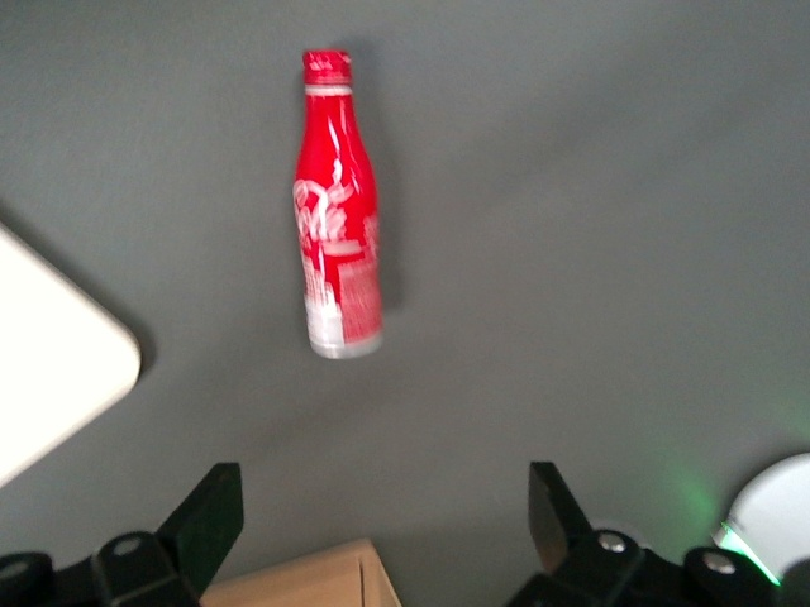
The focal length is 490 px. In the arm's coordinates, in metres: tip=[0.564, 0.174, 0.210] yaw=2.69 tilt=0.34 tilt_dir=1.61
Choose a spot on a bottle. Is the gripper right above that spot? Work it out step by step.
Bottle: pixel (333, 189)
Going straight down, the gripper lands at: (351, 285)
Error right in the picture ≈ -0.006 m
Error up in the picture ≈ 0.058 m
Picture right, in the arm's axes = (cos(yaw), sin(yaw)) = (cos(2.69), sin(2.69)) = (-0.900, 0.436)
Picture up, in the arm's axes = (-sin(yaw), cos(yaw)) = (-0.436, -0.900)
Move = error right × picture right + error up × picture up = -0.006 × (-0.900, 0.436) + 0.058 × (-0.436, -0.900) = (-0.020, -0.055) m
Target = tip + move = (0.564, 0.174) + (-0.020, -0.055) = (0.544, 0.119) m
Length of the move = √((-0.020)² + (-0.055)²) = 0.059 m
Lined up (within 0.02 m)? 0.059 ≥ 0.02, so no
